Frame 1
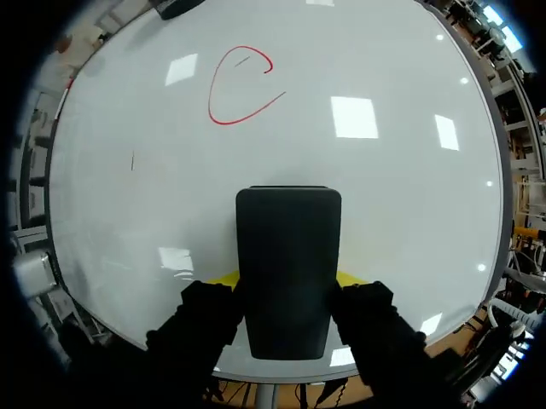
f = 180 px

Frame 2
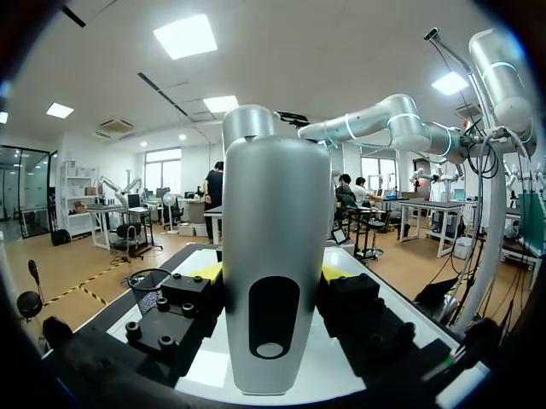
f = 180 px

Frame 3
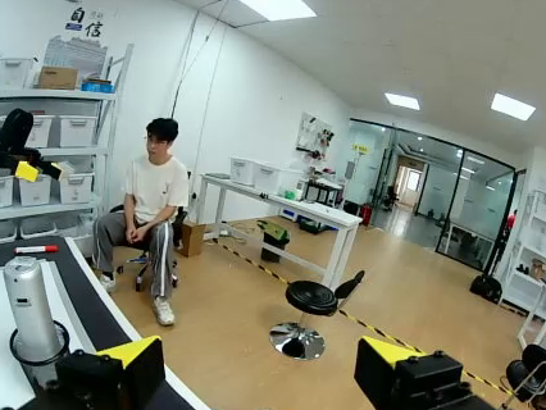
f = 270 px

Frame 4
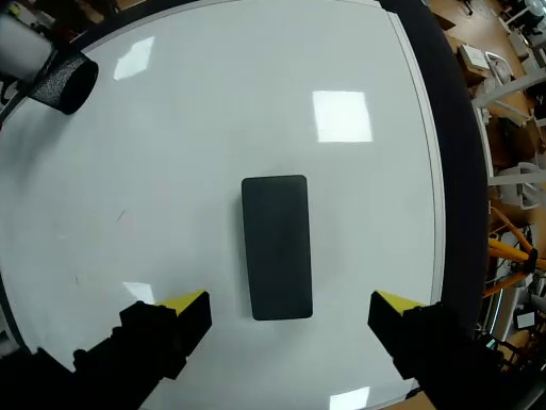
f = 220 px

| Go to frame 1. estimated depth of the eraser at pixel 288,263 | 7.9 centimeters |
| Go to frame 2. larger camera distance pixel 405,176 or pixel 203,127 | pixel 405,176 |
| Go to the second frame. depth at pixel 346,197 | 256.7 centimeters |
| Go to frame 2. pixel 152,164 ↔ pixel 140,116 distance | 296.7 centimeters |
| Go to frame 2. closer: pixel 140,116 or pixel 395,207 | pixel 140,116 |
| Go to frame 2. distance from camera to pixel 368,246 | 272.3 centimeters |
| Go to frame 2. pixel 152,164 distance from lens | 526.5 centimeters |
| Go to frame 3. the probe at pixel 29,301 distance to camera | 18.1 centimeters |
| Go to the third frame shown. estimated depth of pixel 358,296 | 241.8 centimeters |
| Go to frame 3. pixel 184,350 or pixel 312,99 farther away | pixel 312,99 |
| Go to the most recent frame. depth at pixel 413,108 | 19.3 centimeters |
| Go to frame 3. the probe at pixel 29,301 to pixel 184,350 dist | 136.9 centimeters |
